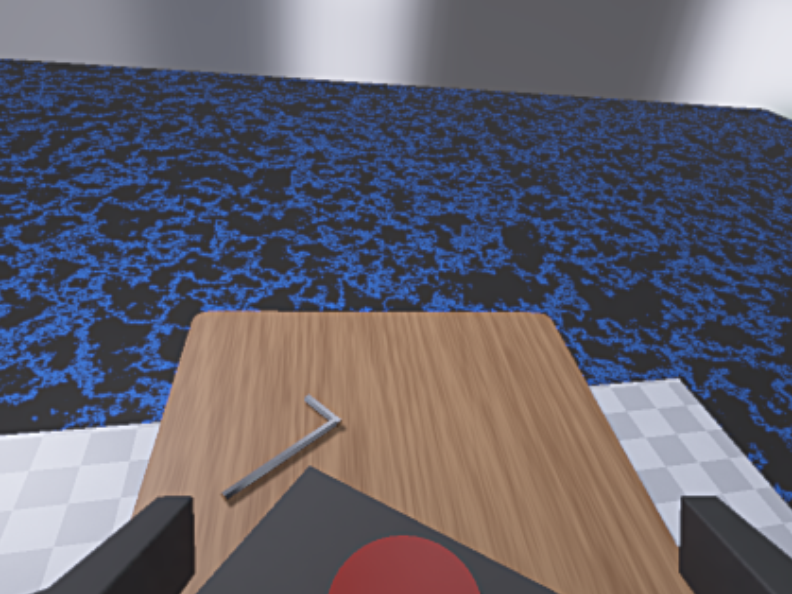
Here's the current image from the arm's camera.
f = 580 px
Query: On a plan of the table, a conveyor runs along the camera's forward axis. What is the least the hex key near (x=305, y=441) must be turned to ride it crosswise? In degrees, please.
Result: 47
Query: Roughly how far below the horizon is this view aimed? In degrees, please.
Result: 34
